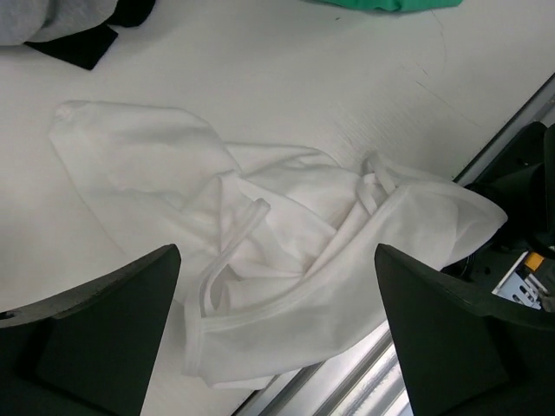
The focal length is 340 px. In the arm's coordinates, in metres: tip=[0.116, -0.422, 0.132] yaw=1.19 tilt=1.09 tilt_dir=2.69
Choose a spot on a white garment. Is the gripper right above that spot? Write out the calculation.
White garment: pixel (276, 229)
Where the gripper would land: (260, 263)
Gap right in the picture ≈ 0.010 m
Gap up in the picture ≈ 0.023 m
Picture right, in the arm's axes = (cos(yaw), sin(yaw)) = (cos(1.19), sin(1.19)) = (0.372, 0.928)
Picture up, in the arm's axes = (-sin(yaw), cos(yaw)) = (-0.928, 0.372)
Move = gap right * picture right + gap up * picture up = 0.010 * (0.372, 0.928) + 0.023 * (-0.928, 0.372) = (-0.018, 0.018) m
Goal = tip + move = (0.116, -0.422) + (-0.018, 0.018) = (0.098, -0.404) m
Length of the move = sqrt((-0.018)^2 + 0.018^2) = 0.025 m
Lined up (within 0.02 m)? 0.025 >= 0.02, so no
